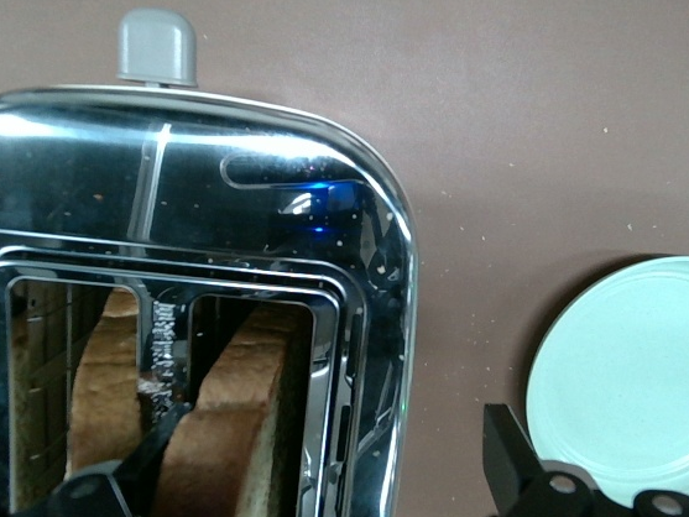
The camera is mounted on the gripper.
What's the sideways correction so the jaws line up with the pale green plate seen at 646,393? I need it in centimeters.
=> right: 21.3
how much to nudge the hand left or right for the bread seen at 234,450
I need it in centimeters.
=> left: 2.5
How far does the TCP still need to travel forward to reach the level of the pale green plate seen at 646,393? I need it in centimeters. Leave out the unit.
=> 18.5
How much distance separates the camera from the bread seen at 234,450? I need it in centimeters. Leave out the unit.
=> 12.2
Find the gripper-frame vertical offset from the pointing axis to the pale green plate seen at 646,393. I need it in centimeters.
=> down: 7.4
